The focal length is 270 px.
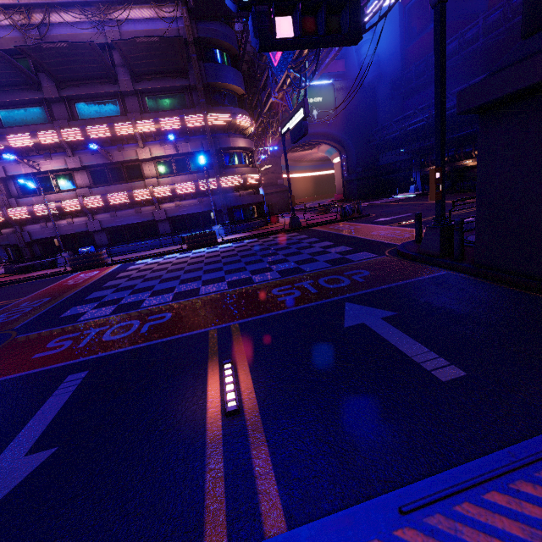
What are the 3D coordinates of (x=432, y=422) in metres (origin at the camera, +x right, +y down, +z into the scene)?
(1.72, 1.61, 2.89)

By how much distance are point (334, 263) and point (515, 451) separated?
295 inches

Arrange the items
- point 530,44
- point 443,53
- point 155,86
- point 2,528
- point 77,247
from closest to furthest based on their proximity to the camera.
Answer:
point 2,528 → point 530,44 → point 443,53 → point 155,86 → point 77,247

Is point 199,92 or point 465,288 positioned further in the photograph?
point 199,92

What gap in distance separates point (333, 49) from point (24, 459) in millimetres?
22684

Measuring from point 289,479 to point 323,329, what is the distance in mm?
2927

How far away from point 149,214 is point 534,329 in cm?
2329

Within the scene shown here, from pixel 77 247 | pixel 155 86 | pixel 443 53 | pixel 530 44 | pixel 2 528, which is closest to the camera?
pixel 2 528

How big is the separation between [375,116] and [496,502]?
54.5m

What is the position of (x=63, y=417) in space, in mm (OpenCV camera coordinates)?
(-3016, 2128, 3947)

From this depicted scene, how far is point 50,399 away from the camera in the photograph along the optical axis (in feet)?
14.5

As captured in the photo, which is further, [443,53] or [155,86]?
[155,86]

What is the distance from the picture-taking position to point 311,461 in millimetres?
2688

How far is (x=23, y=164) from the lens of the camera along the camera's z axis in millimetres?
19562

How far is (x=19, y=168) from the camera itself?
19.6 meters

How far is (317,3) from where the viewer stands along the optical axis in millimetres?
5855

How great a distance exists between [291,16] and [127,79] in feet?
63.3

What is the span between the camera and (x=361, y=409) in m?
3.21

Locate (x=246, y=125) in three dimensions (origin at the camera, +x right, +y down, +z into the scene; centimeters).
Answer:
(-212, -1233, 2300)

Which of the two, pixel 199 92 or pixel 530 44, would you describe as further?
pixel 199 92

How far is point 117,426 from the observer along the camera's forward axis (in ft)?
11.8

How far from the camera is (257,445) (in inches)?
117

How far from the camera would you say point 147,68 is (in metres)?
19.1
